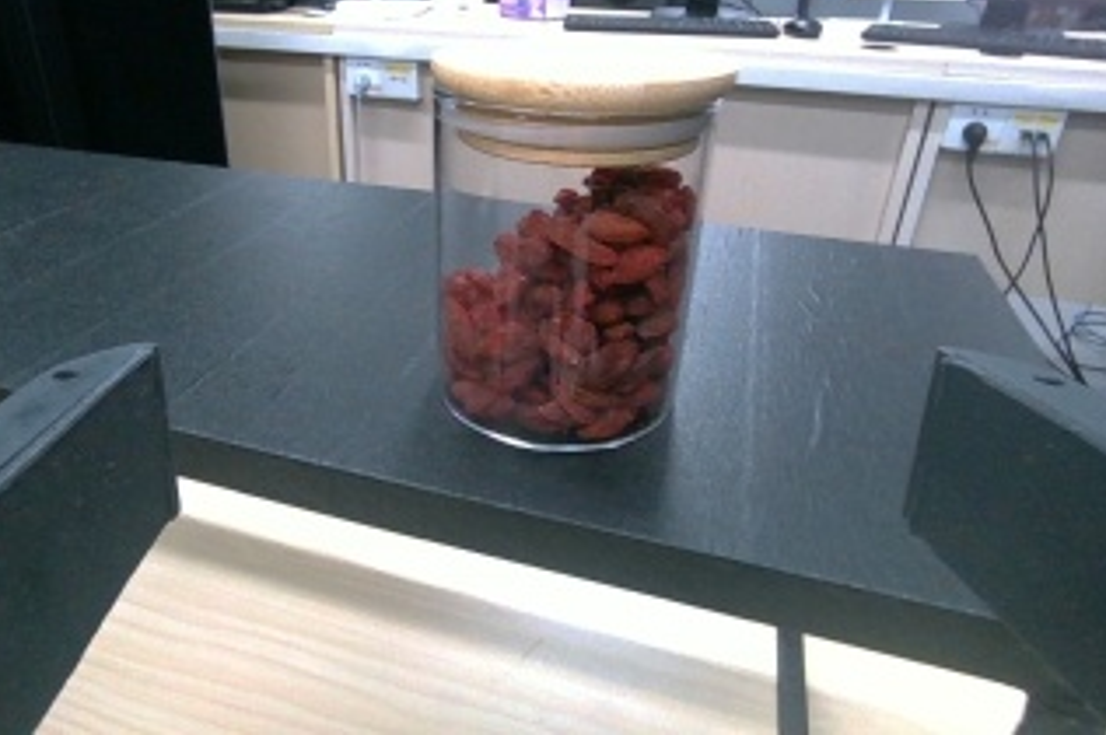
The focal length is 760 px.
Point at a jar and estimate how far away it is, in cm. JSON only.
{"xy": [575, 127], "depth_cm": 18.0}
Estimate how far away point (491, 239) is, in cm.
19.9
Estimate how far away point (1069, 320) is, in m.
1.397
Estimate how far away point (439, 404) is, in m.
0.237
